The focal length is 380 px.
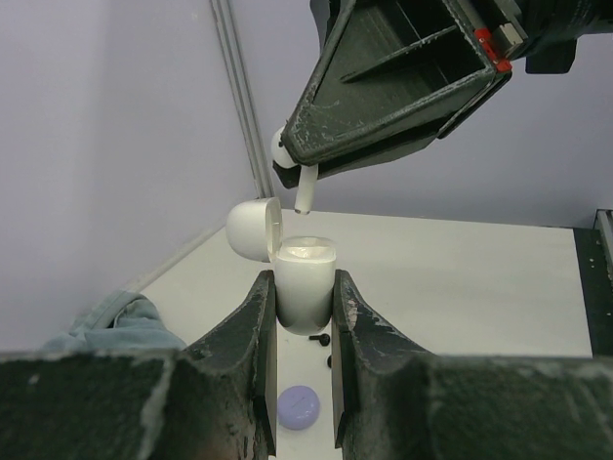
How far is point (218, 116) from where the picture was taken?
865 mm

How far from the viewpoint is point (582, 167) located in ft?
2.192

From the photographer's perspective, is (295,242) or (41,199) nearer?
(295,242)

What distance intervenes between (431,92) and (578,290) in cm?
51.7

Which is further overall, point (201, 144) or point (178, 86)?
point (201, 144)

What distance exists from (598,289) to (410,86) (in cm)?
54.7

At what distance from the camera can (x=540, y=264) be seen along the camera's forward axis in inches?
22.96

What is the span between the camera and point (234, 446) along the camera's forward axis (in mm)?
65

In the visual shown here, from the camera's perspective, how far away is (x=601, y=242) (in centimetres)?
61.8

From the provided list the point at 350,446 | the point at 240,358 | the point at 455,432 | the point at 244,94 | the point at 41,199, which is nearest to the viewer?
the point at 455,432

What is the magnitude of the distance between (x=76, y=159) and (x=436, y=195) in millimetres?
680

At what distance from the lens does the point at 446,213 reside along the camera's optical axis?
82.8 centimetres

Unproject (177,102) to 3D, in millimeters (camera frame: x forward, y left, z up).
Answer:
(759, 258, 255)

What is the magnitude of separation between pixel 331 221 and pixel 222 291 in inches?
11.43

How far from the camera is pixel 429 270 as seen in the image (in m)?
0.621

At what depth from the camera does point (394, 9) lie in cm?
15.6

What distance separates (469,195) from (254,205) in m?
0.749

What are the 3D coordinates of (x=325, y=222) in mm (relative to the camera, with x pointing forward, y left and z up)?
(834, -42, 17)

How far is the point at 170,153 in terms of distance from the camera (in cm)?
75.6

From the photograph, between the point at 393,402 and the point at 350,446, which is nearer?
the point at 393,402

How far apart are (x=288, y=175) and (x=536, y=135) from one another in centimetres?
69.8

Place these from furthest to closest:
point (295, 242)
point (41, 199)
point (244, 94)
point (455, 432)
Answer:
1. point (244, 94)
2. point (41, 199)
3. point (295, 242)
4. point (455, 432)

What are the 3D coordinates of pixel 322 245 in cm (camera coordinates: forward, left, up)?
(12.9, -0.5, -0.5)
